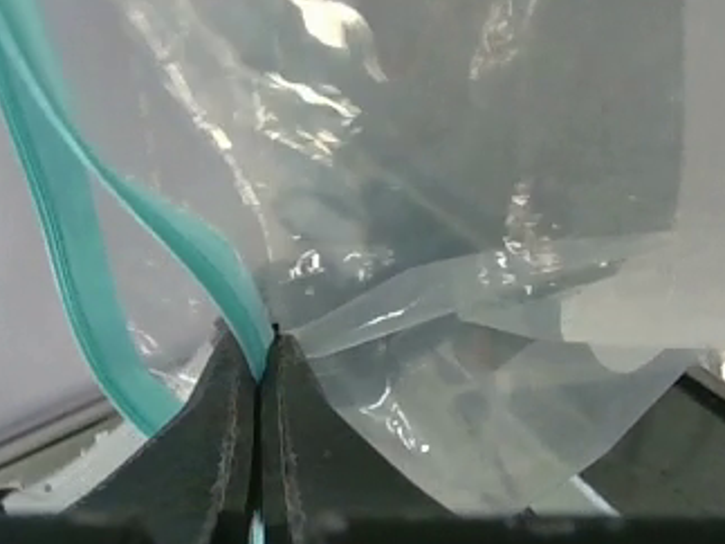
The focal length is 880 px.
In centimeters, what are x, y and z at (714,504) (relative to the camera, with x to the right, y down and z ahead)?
(16.6, 11.0, 44.1)

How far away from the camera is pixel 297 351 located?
0.430 ft

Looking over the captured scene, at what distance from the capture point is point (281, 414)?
0.10 meters

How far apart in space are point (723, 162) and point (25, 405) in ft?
2.26

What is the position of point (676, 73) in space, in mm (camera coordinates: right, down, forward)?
(115, -74, 332)

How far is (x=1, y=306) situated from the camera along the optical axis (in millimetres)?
753

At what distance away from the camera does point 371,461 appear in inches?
3.59

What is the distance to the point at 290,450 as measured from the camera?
0.09 m

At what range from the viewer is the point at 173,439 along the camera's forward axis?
9.5cm

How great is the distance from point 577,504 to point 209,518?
1.593 ft

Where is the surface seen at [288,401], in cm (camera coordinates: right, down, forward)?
(-0.9, 1.6, 10.8)

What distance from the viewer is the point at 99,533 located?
34mm

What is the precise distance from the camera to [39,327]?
78.5 centimetres

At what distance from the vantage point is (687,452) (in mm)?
444
